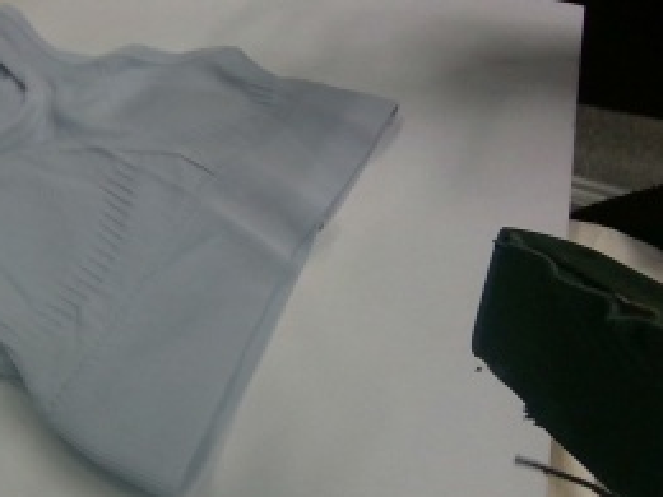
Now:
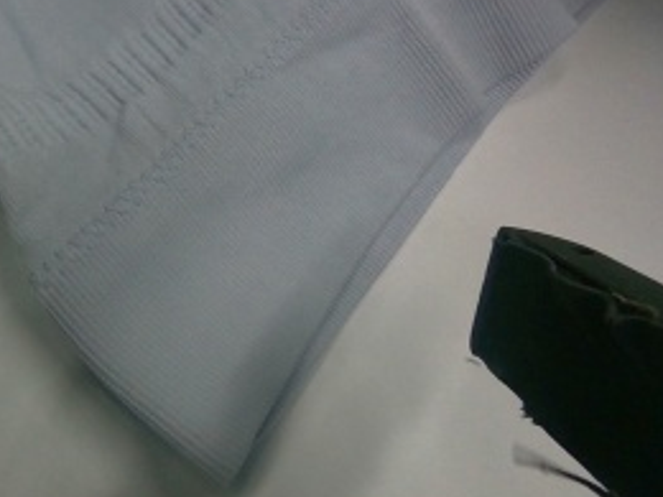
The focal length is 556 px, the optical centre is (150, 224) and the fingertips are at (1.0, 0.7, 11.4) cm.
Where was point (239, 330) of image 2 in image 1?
[170, 412]
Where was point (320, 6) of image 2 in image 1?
[176, 231]
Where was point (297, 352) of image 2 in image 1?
[211, 413]
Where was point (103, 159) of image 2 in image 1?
[73, 340]
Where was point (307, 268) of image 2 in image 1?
[206, 373]
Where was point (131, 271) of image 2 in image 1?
[100, 396]
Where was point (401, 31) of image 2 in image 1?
[228, 233]
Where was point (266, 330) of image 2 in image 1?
[186, 409]
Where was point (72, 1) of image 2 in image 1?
[40, 260]
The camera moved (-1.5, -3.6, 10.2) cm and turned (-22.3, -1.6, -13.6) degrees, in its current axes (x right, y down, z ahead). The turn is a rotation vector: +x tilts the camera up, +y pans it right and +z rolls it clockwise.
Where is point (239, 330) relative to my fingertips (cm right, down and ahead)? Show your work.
Match in image 1: (170, 412)
Lens distortion: small
Without the rotation = (170, 412) rotated by (22.3, 1.6, 13.6) degrees = (167, 192)
Disparity in y = 192 - 330 = -138 px
Pixels from centre = 192 - 224 = -32 px
Depth = (focal length * move down - pixels from centre * move ahead) / disparity = (556 * (-3.6) - (-32) * 10.2) / (-138) = (-2001.6 - (-326.4)) / (-138) = -1675.2 / (-138) = 12.1 cm
Right of the camera = (x - centre x) * depth / focal length = (239 - 150) * 12.1 / 556 = 1.9 cm
Down from the camera = (y - centre y) * depth / focal length = (330 - 224) * 12.1 / 556 = 2.3 cm
From the fingertips = (right, down, depth) - fingertips = (1.9, 2.3, 12.1) - (1.0, 0.7, 11.4) = (0.9, 1.6, 0.7) cm
Between the fingers? maybe
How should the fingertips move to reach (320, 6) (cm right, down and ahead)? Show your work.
Match in image 1: (176, 231)
Lens distortion: small
Without the rotation = (176, 231) rotated by (22.3, 1.6, 13.6) degrees = (219, 15)
Disparity in x = 219 - 320 = -101 px
Pixels from centre = 219 - 150 = 69 px
Depth = (focal length * move right - pixels from centre * move ahead) / disparity = (556 * (-1.5) - 69 * 10.2) / (-101) = (-834 - 703.8) / (-101) = -1537.8 / (-101) = 15.2 cm
Right of the camera = (x - centre x) * depth / focal length = (320 - 150) * 15.2 / 556 = 4.6 cm
Down from the camera = (y - centre y) * depth / focal length = (6 - 224) * 15.2 / 556 = -6.0 cm
From the fingertips = (right, down, depth) - fingertips = (4.6, -6.0, 15.2) - (1.0, 0.7, 11.4) = (3.6, -6.7, 3.8) cm
Between the fingers? no
